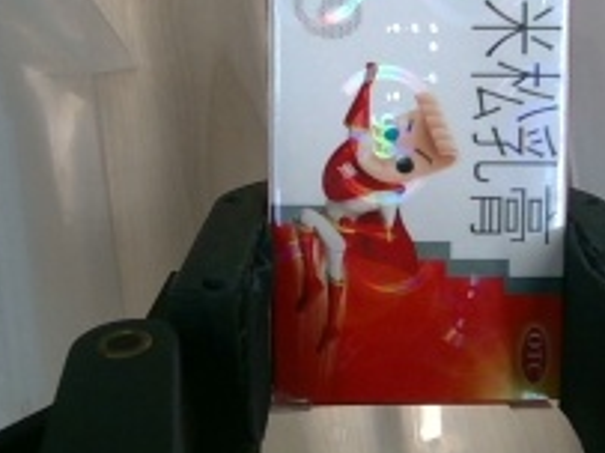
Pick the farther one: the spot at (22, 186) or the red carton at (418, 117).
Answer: I'd go with the spot at (22, 186).
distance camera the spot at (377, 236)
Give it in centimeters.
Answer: The depth is 8.8 centimeters.
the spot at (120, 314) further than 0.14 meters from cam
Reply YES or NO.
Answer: YES
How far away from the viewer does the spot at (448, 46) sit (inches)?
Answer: The spot at (448, 46) sits about 3.3 inches away.
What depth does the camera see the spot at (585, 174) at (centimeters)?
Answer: Around 24.5 centimeters.
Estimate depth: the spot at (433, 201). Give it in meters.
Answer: It's 0.087 meters away.
